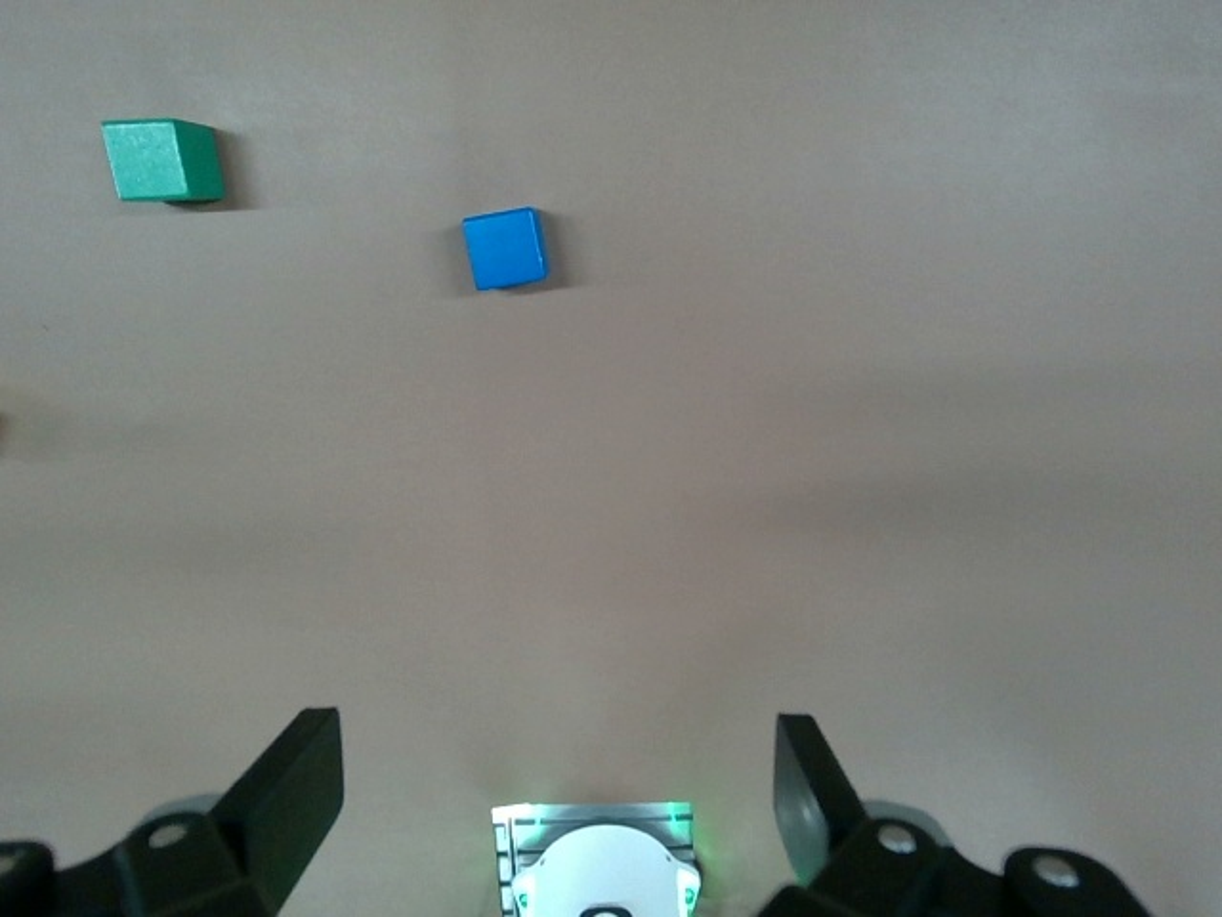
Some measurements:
In reality, the blue block near <506, 249> is 2.1 in wide.
The scene depth at the green cube near <163, 157> is 19.2 in.
The actual distance between the green cube near <163, 157> and the blue block near <506, 249> is close to 9.2 in.
